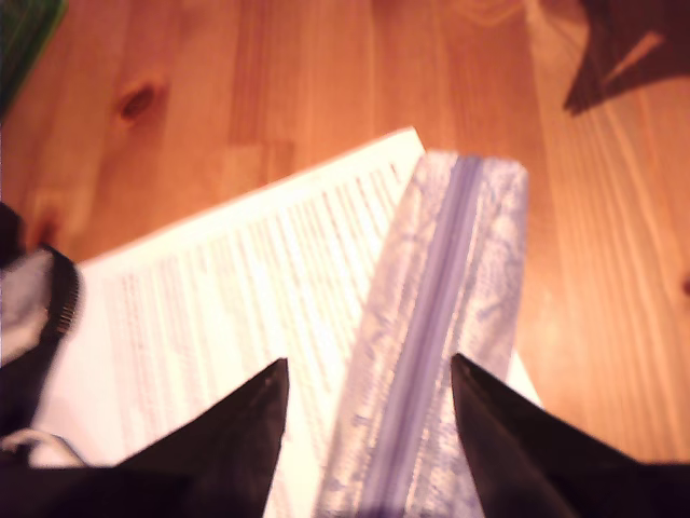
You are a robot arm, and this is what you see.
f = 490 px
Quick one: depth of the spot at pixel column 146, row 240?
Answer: From the lens, the spot at pixel column 146, row 240 is about 29.4 cm away.
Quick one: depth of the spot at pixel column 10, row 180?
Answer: From the lens, the spot at pixel column 10, row 180 is about 34.0 cm away.
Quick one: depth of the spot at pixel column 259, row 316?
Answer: From the lens, the spot at pixel column 259, row 316 is about 25.7 cm away.
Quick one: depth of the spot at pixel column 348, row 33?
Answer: From the lens, the spot at pixel column 348, row 33 is about 31.2 cm away.
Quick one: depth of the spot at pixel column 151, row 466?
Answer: From the lens, the spot at pixel column 151, row 466 is about 7.9 cm away.
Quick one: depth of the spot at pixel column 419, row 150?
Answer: From the lens, the spot at pixel column 419, row 150 is about 27.1 cm away.
